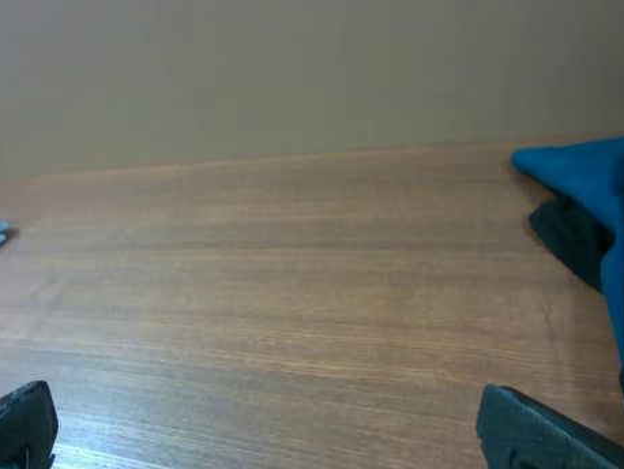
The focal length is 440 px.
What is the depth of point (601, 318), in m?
0.308
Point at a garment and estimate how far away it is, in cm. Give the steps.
Pixel: (575, 237)
Endpoints: (560, 259), (595, 219)
Apparent size = sqrt((595 - 560)^2 + (259 - 219)^2) = 53 px
Real size ≈ 4.2 cm
Depth = focal length * real size / apparent size = 440 * 4.2 / 53 = 34.9 cm
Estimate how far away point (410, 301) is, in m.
0.357
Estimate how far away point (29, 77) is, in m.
0.670
